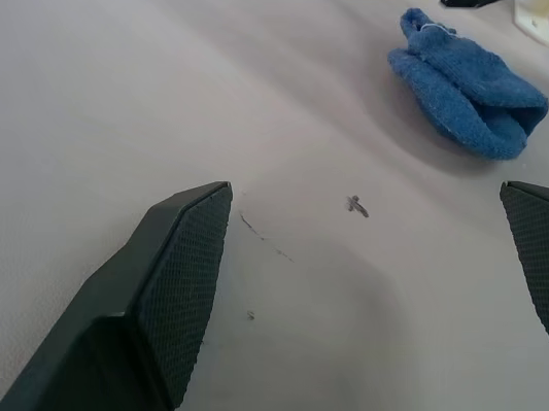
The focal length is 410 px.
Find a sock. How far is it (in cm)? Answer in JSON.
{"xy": [468, 96], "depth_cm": 17.9}
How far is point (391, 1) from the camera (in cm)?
27.6
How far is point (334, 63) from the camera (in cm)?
19.0
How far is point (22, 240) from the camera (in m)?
0.085
